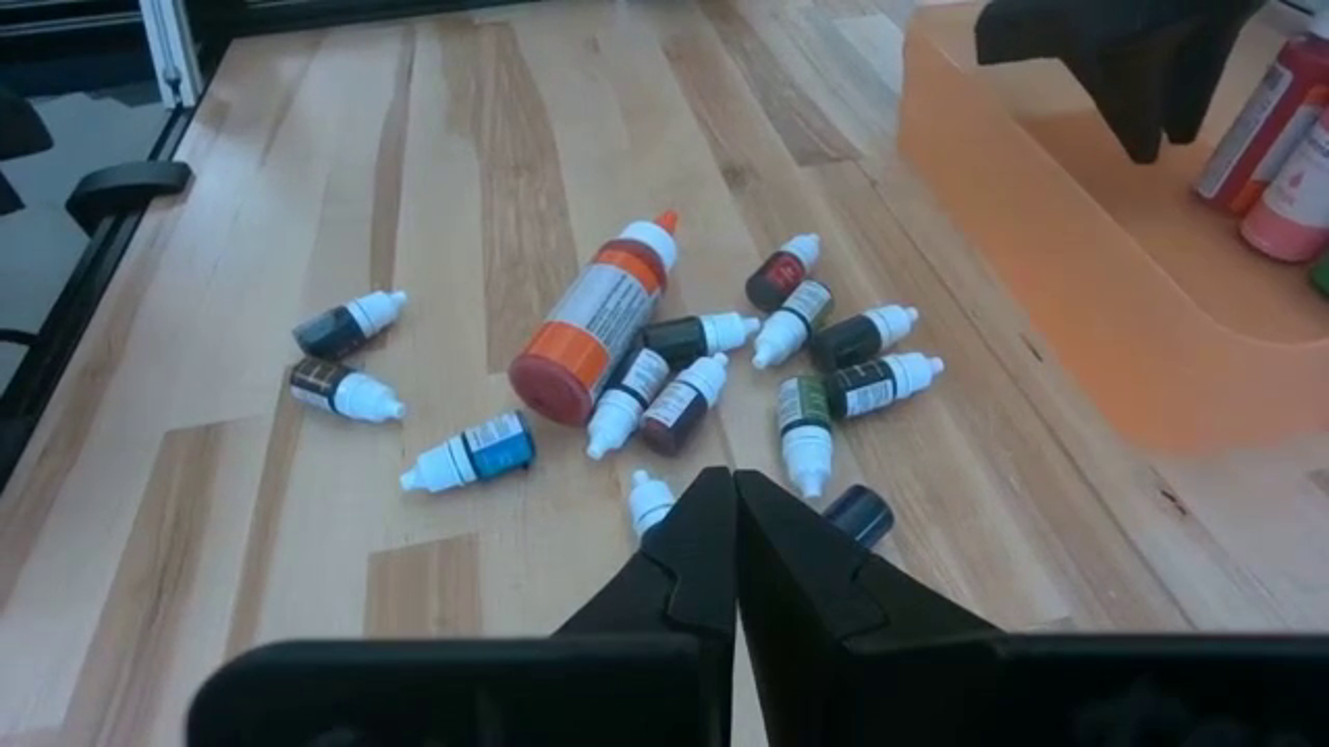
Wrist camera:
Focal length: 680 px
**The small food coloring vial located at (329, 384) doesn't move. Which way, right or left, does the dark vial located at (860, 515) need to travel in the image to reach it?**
left

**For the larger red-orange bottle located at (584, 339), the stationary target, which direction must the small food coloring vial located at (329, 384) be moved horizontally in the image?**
right

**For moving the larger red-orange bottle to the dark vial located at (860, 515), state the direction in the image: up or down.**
down

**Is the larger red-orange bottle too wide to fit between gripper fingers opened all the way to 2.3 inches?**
no

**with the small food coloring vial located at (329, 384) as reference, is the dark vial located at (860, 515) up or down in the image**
down

